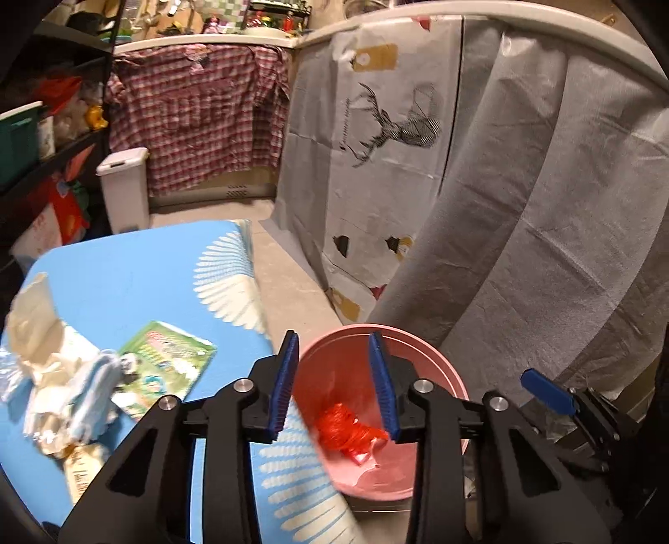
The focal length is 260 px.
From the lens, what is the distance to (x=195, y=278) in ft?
1.067

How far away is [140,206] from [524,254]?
3.747ft

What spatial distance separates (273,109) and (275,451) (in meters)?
1.163

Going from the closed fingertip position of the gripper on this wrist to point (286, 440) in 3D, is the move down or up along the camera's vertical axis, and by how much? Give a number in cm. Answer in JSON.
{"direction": "down", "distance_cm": 11.4}

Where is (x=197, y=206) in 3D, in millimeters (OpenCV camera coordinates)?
(-672, -321, 1103)

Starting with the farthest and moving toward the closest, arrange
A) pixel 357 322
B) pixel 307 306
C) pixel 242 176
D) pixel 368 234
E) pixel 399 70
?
pixel 242 176
pixel 307 306
pixel 357 322
pixel 368 234
pixel 399 70

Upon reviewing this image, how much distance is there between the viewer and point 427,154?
387 mm

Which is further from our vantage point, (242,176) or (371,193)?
(242,176)

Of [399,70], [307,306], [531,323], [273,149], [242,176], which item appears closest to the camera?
[531,323]

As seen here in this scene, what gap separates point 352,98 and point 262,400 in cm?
55.3

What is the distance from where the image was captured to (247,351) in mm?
257

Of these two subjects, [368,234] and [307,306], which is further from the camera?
[307,306]

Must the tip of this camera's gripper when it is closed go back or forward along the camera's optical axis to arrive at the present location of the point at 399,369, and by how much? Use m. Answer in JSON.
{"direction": "back", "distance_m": 0.042}

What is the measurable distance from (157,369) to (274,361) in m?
0.197

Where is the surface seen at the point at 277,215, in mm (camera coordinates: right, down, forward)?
(-247, -245, 1075)

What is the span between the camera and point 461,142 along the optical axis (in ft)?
1.093

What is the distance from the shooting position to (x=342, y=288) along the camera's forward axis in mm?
691

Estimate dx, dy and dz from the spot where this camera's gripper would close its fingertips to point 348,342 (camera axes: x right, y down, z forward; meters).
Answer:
(0.021, 0.069, 0.239)

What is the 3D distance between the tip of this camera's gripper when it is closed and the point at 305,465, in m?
0.140

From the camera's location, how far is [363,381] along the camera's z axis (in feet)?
1.401

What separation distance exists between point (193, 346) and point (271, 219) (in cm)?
93.5

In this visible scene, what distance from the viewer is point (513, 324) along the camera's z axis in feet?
0.973

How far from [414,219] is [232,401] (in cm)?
44.9

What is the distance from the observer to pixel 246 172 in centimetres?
114.0

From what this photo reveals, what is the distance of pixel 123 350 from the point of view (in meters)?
0.198

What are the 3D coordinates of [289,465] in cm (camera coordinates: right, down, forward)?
(-3.9, 16.5, 17.2)

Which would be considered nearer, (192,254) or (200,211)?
(192,254)
